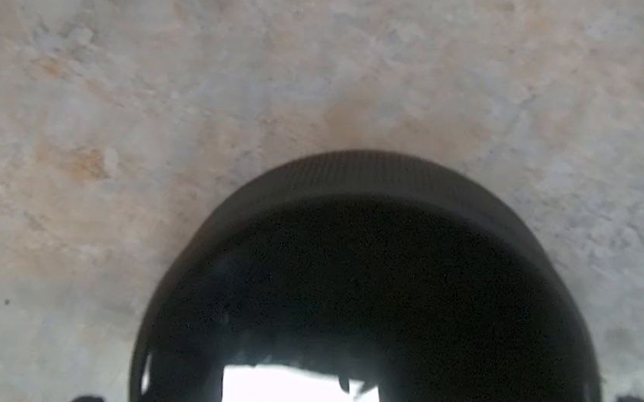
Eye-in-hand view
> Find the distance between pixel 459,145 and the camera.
Approximately 92 mm.
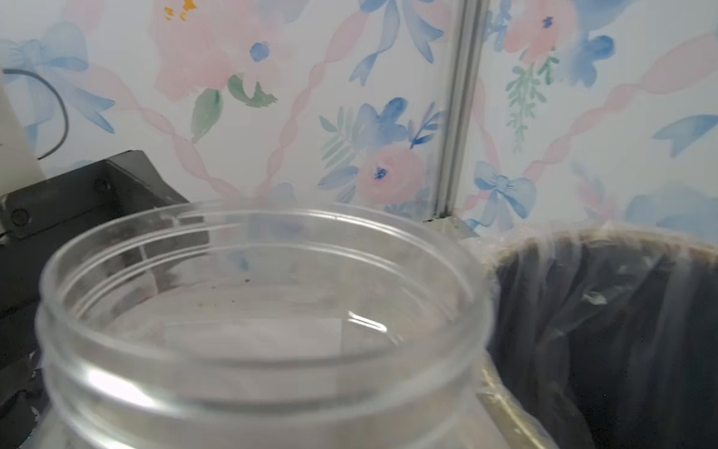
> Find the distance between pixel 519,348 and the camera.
Approximately 345 mm.
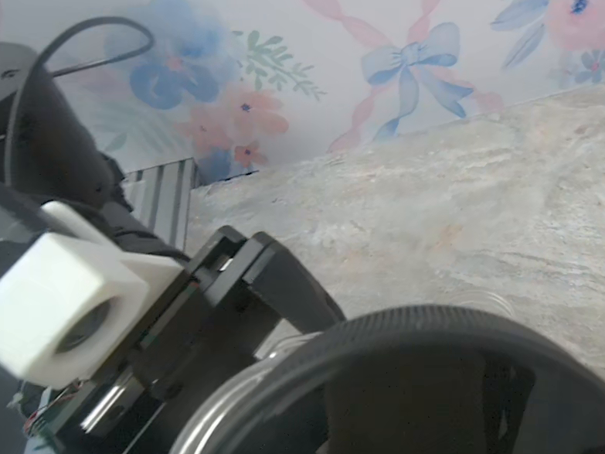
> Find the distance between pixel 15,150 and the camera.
Approximately 250 mm.
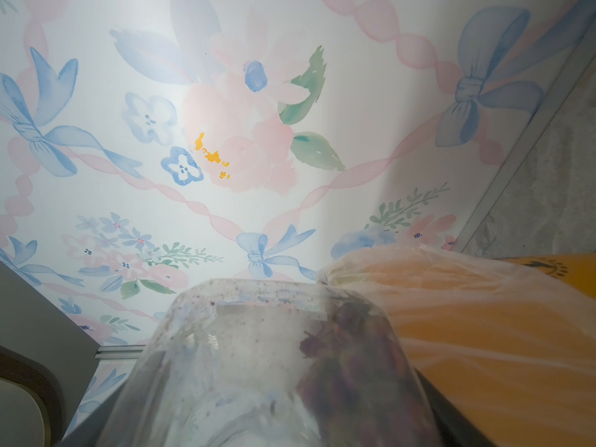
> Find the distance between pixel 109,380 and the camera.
Approximately 758 mm.
